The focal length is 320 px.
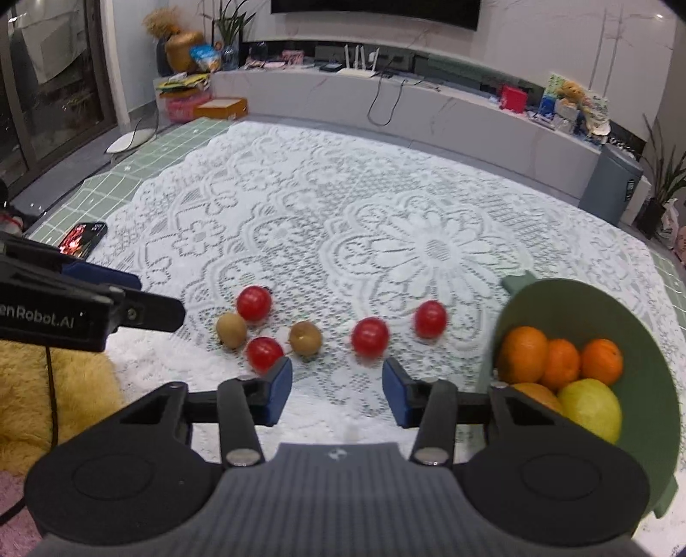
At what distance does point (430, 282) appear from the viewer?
31.7 cm

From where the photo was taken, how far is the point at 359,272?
0.324 m

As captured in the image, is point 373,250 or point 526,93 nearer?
point 373,250

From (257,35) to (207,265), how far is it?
2.201 meters

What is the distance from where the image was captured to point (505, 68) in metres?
1.291

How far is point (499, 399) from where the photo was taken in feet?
0.261

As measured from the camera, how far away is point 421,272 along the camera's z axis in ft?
1.076

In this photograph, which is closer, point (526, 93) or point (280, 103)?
point (526, 93)

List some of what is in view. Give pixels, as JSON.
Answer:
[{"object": "green bowl", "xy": [629, 339]}]

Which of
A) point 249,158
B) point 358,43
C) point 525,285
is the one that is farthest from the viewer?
point 358,43

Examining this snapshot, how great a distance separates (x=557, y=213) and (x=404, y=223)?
11.84 inches

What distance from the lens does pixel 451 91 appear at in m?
1.418

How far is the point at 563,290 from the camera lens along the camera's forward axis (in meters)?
0.214

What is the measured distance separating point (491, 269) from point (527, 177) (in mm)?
1518

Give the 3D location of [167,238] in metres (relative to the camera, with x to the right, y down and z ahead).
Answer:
(-0.209, -0.062, 0.351)

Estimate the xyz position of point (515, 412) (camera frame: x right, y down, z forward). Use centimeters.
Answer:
(4.9, 3.5, 7.5)

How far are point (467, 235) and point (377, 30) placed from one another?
1.758m

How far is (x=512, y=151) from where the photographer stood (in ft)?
4.588
